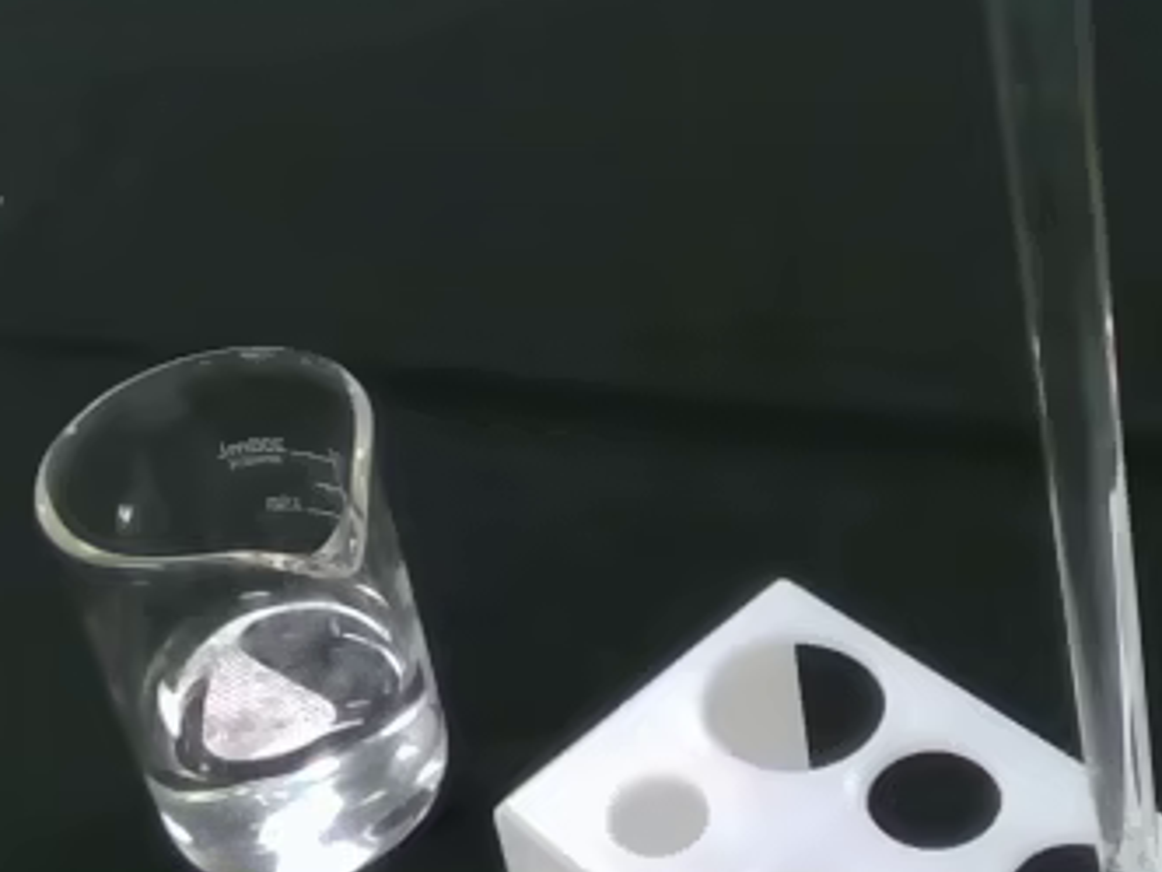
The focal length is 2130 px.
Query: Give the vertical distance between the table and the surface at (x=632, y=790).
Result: 8.7 cm
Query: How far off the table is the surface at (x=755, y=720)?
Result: 7.5 cm
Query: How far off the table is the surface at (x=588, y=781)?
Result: 8.9 cm
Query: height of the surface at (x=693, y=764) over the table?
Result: 8.9 cm
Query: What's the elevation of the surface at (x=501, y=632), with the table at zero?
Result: 0.0 cm
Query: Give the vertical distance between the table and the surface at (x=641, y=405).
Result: 0.0 cm
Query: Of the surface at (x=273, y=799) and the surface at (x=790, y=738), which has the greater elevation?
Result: The surface at (x=790, y=738)
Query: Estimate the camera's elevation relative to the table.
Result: 36.6 cm
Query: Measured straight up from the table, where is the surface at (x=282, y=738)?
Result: 4.1 cm
